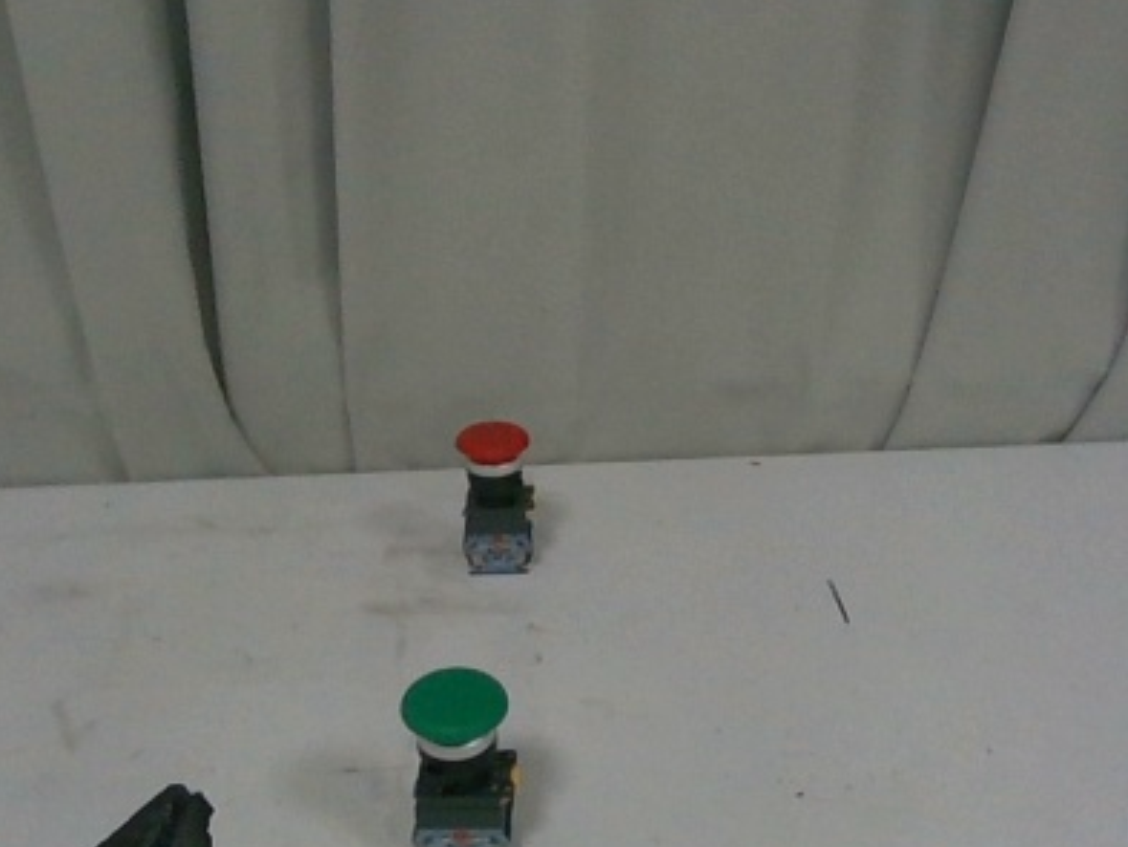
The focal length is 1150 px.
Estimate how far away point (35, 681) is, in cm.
54.8
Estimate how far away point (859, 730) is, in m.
0.50
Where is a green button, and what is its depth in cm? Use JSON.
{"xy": [454, 707], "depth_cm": 40.2}
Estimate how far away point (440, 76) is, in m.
0.56
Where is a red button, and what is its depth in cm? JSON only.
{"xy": [492, 446], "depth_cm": 58.3}
